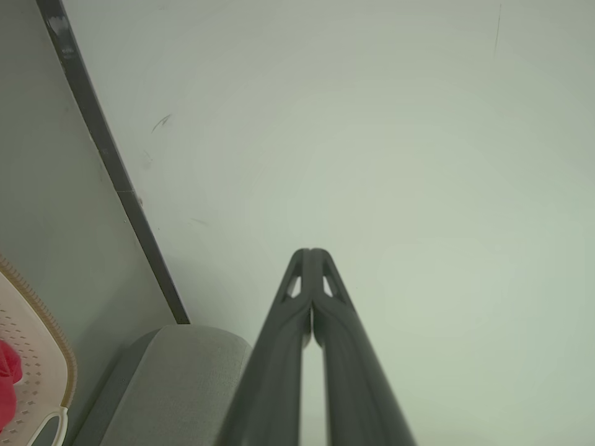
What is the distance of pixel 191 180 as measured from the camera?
2.637ft

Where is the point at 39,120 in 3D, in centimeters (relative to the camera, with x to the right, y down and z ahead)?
(-51.1, -20.3, 61.4)

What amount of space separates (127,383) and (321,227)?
1.939 ft

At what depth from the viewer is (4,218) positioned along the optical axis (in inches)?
21.19

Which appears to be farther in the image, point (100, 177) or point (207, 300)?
point (207, 300)

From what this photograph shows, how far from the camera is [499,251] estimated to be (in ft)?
2.789

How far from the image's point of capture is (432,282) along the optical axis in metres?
0.924

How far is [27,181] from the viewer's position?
0.586 m

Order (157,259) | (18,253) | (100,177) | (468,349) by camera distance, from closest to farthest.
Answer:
(18,253)
(100,177)
(157,259)
(468,349)

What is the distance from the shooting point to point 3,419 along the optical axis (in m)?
0.375

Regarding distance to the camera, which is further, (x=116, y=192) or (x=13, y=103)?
(x=116, y=192)

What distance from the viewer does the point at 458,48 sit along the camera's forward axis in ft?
2.050

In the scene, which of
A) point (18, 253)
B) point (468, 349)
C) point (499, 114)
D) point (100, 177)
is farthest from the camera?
point (468, 349)

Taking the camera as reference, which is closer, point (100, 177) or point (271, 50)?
point (271, 50)

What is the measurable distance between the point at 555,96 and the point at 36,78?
110.6 centimetres

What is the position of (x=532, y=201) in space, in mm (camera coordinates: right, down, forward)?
(638, -61, 767)

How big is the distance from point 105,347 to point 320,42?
89.4 centimetres

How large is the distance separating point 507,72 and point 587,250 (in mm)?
621

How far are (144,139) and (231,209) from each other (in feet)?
0.873

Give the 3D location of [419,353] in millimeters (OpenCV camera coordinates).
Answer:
(469, 499, 1096)

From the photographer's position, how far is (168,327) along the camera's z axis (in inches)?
32.07

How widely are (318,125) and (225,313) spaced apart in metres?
0.695

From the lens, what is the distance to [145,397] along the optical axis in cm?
61.6
